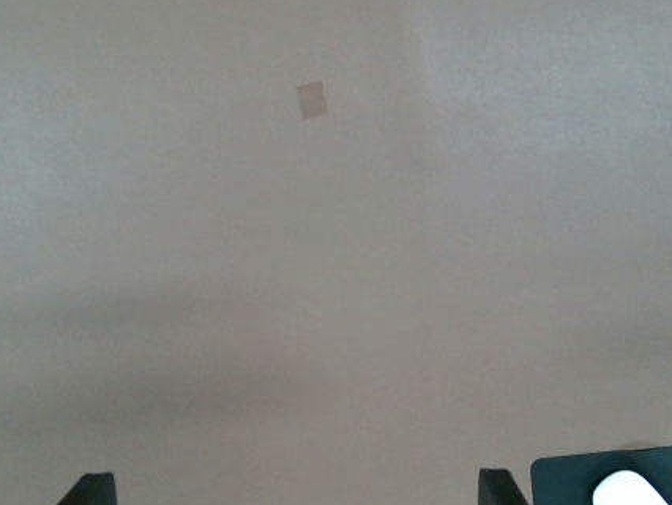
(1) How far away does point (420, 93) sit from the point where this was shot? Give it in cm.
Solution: ~54.3 cm.
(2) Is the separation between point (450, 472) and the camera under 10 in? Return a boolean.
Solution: False
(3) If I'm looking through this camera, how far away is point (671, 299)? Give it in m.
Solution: ~0.561 m.
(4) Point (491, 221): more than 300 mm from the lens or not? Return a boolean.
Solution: True
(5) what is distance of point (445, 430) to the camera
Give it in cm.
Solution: ~57.9 cm.
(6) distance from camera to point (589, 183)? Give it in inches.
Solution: ~21.7 in.
